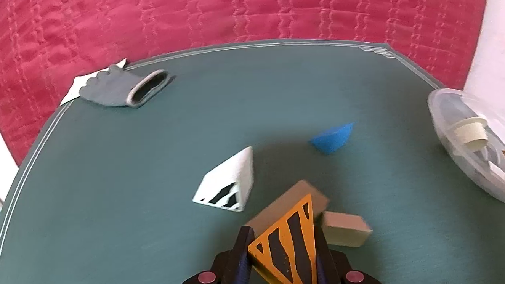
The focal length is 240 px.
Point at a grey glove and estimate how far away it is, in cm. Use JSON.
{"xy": [125, 88], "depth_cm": 27.4}
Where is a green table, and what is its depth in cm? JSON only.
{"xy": [129, 227], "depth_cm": 15.5}
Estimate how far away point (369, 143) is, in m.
0.234
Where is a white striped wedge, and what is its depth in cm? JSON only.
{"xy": [226, 183], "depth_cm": 15.2}
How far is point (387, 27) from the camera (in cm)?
50.1
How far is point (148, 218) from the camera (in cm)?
16.2
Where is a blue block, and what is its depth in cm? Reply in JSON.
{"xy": [333, 140], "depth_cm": 20.9}
